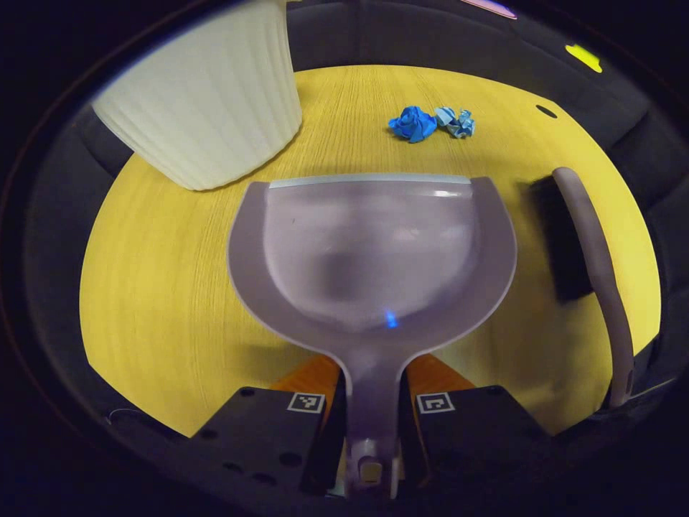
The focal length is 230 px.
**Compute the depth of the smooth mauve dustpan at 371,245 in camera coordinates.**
about 168mm

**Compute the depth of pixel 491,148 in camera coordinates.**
about 198mm

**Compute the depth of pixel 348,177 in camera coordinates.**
about 171mm

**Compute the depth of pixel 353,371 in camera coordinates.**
about 105mm

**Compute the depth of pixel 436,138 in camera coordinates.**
about 208mm

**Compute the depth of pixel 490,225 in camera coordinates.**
about 147mm

